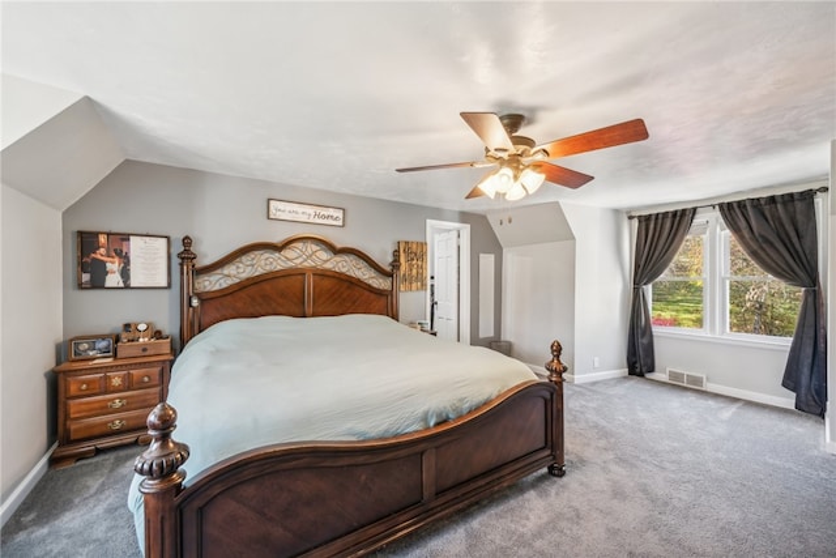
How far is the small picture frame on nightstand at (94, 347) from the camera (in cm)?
276.0
